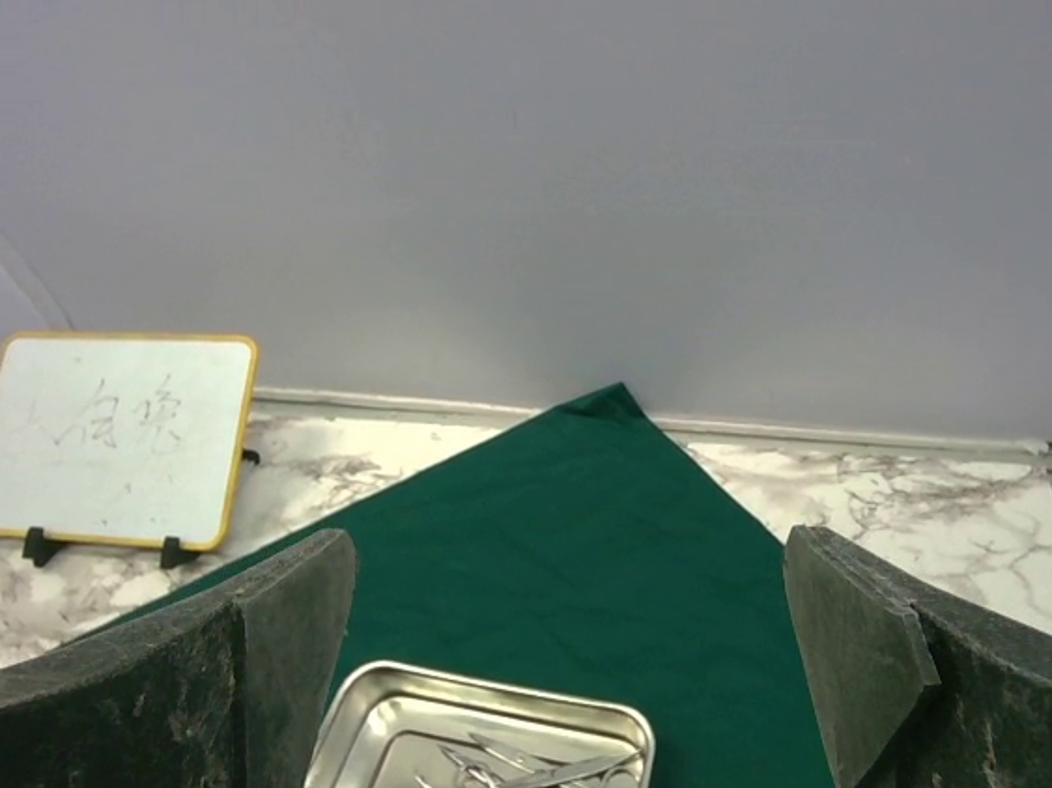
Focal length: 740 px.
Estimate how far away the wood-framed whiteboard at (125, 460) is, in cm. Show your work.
Physical size ≈ 21.7 cm
Edges: (124, 544), (129, 333)
Size in pixels = √((129 − 124)² + (544 − 333)²) = 211 px
Distance = focal length × physical size / size in pixels = 740 × 21.7 / 211 = 76.1 cm
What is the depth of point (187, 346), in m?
0.731
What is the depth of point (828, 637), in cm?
12.3
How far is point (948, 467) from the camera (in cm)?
71.7
